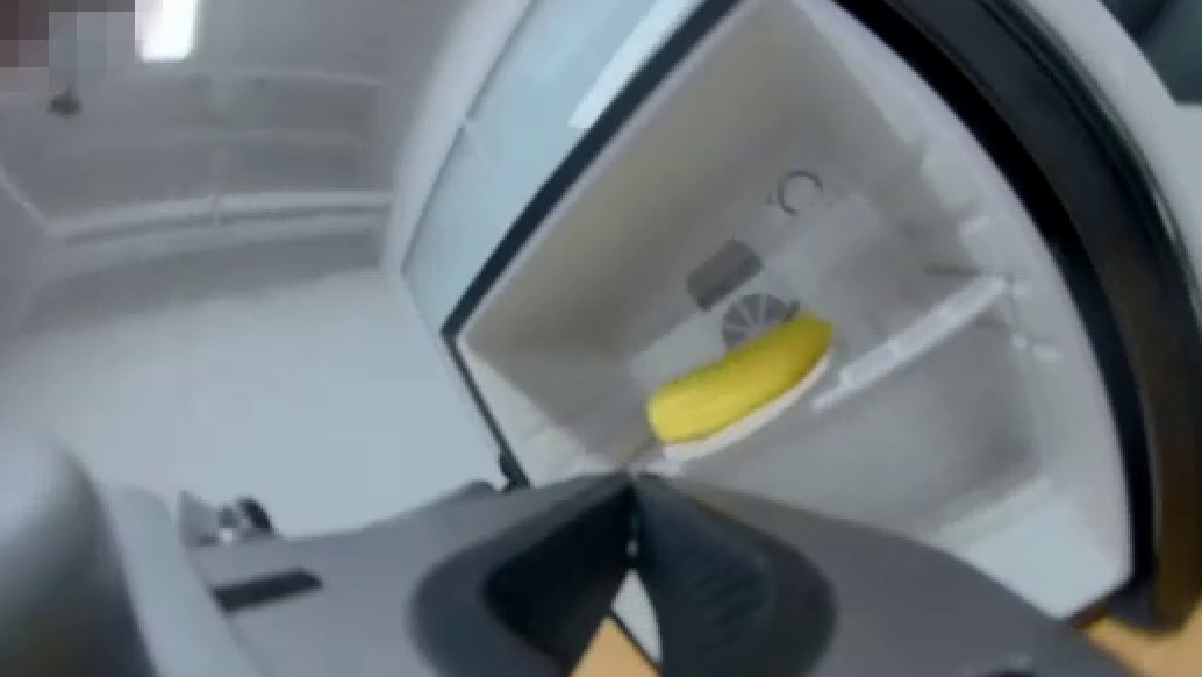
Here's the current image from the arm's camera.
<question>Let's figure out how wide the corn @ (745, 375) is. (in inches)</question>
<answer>1.8</answer>
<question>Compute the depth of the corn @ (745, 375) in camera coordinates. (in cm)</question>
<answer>23.8</answer>
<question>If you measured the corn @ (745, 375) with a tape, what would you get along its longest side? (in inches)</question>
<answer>6.0</answer>
